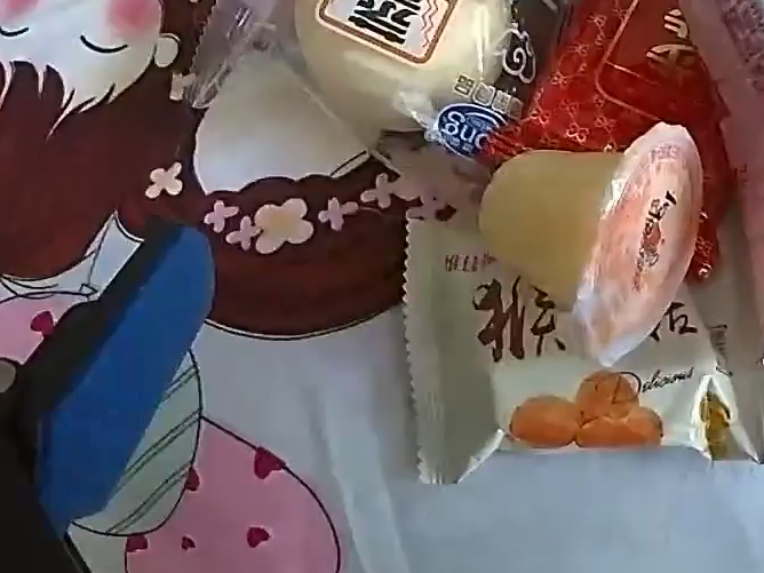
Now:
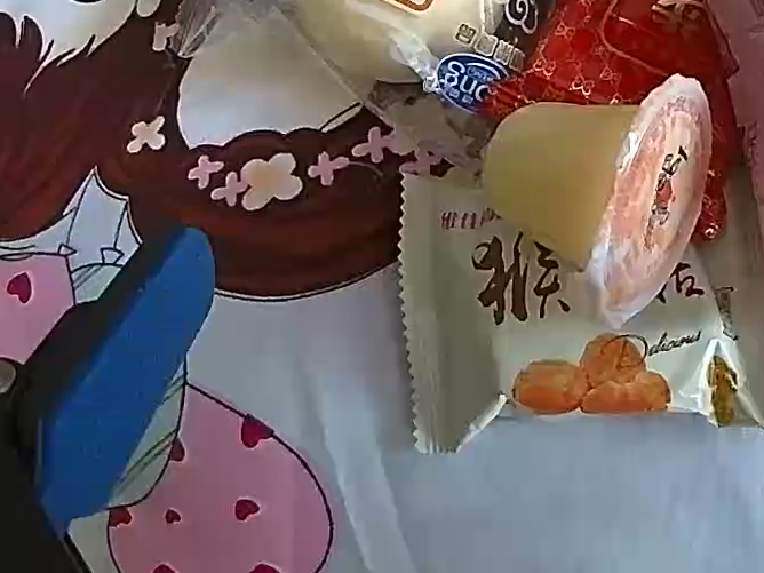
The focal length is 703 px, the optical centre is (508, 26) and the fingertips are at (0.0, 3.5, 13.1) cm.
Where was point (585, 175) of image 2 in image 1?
[572, 221]
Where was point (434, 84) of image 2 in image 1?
[435, 133]
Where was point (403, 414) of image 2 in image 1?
[407, 447]
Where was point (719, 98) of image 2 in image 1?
[710, 142]
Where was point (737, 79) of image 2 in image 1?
[728, 123]
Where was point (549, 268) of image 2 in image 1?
[546, 308]
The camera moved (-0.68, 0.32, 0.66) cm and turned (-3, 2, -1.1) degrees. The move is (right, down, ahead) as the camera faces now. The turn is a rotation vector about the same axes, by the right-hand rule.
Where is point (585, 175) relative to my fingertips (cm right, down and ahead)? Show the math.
Match in image 1: (572, 221)
Lens distortion: small
Without the rotation = (572, 221) rotated by (3, -2, 1.1) degrees = (543, 182)
Parallax in x = 543 - 585 = -42 px
Pixels from centre = 543 - 508 = 35 px
Depth = (focal length * move right - pixels from centre * move ahead) / parallax = (703 * (-0.68) - 35 * 0.66) / (-42) = (-478.04 - 23.1) / (-42) = -501.14 / (-42) = 11.9 cm
Right of the camera = (x - centre x) * depth / focal length = (585 - 508) * 11.9 / 703 = 1.3 cm
Down from the camera = (y - centre y) * depth / focal length = (175 - 26) * 11.9 / 703 = 2.5 cm
From the fingertips = (right, down, depth) - fingertips = (1.3, 2.5, 11.9) - (0.0, 3.5, 13.1) = (1.3, -1.0, -1.2) cm
Between the fingers? maybe
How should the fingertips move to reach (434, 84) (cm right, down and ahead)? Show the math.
Match in image 1: (435, 133)
Lens distortion: small
Without the rotation = (435, 133) rotated by (3, -2, 1.1) degrees = (409, 94)
Parallax in x = 409 - 434 = -25 px
Pixels from centre = 409 - 508 = -99 px
Depth = (focal length * move right - pixels from centre * move ahead) / parallax = (703 * (-0.68) - (-99) * 0.66) / (-25) = (-478.04 - (-65.34)) / (-25) = -412.7 / (-25) = 16.5 cm
Right of the camera = (x - centre x) * depth / focal length = (434 - 508) * 16.5 / 703 = -1.7 cm
Down from the camera = (y - centre y) * depth / focal length = (84 - 26) * 16.5 / 703 = 1.4 cm
From the fingertips = (right, down, depth) - fingertips = (-1.7, 1.4, 16.5) - (0.0, 3.5, 13.1) = (-1.7, -2.1, 3.4) cm
Between the fingers? no
